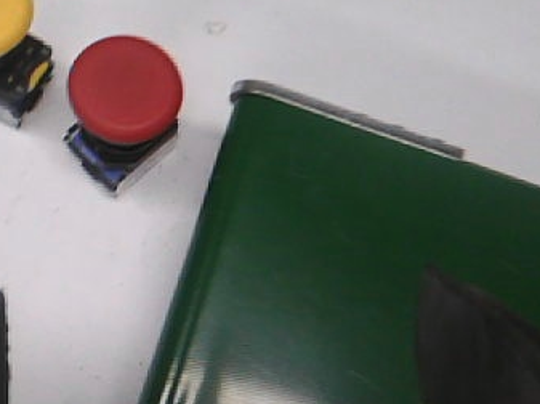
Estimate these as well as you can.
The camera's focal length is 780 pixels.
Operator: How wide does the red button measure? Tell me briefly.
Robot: The red button is approximately 3.7 cm in width.
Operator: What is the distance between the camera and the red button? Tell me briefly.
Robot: The red button is at a depth of 26.0 cm.
